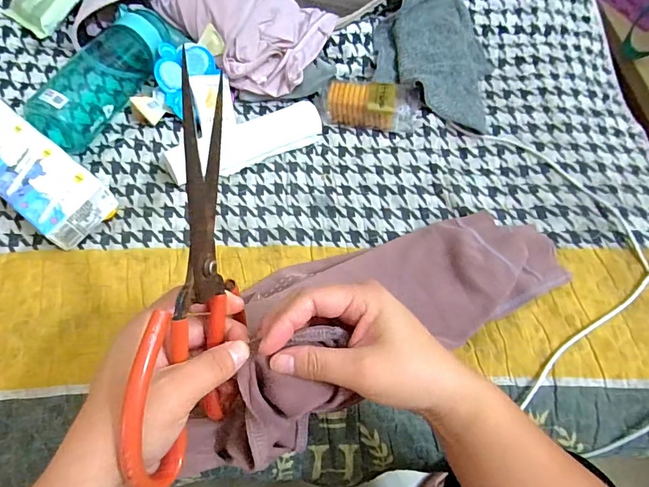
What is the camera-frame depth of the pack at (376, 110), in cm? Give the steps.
Edges: (321, 97), (419, 111)
Actual span parallel to the image plane ~ 12.5 cm
Apparent span = sqrt((419 - 321)**2 + (111 - 97)**2) = 99 px
Focal length ~ 410 px
Depth = focal length * actual span / apparent span = 410 * 12.5 / 99 = 51.8 cm
